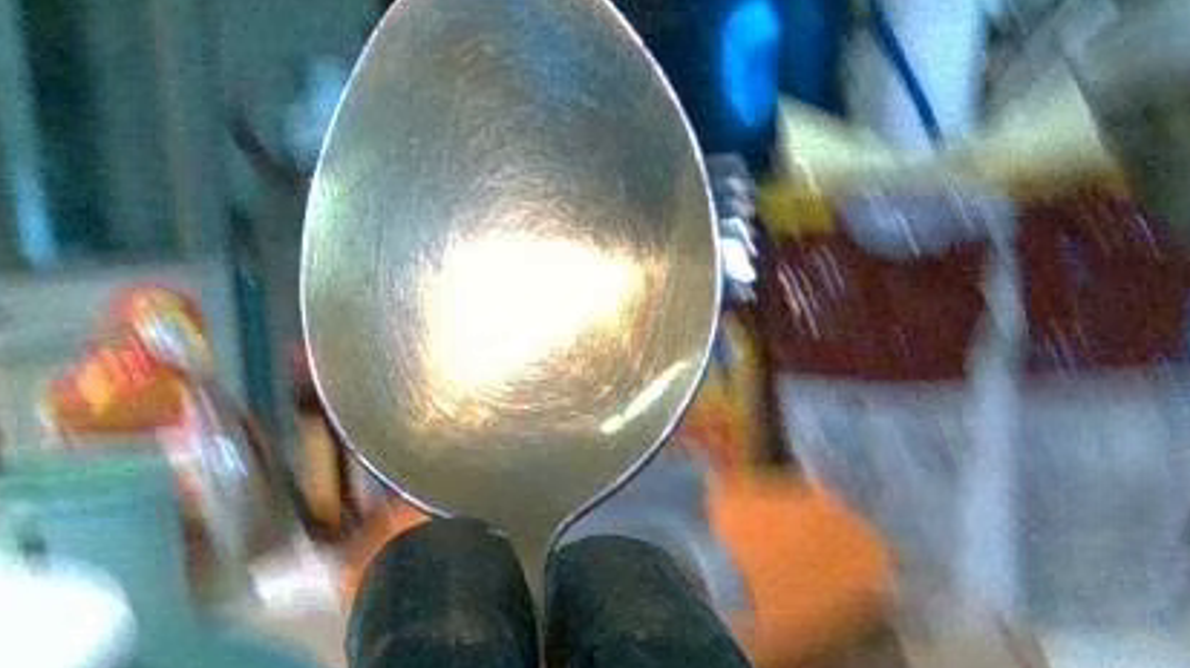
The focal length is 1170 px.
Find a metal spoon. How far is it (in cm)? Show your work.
Position in the image: (511, 260)
Endpoints: (358, 450), (651, 58)
Size in pixels = sqrt((651 - 358)**2 + (450 - 58)**2) = 489 px
Physical size ~ 4.9 cm
Distance = focal length * physical size / size in pixels = 1170 * 4.9 / 489 = 11.7 cm
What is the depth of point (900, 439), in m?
0.42
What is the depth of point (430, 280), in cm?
12.3
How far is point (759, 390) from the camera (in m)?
0.46
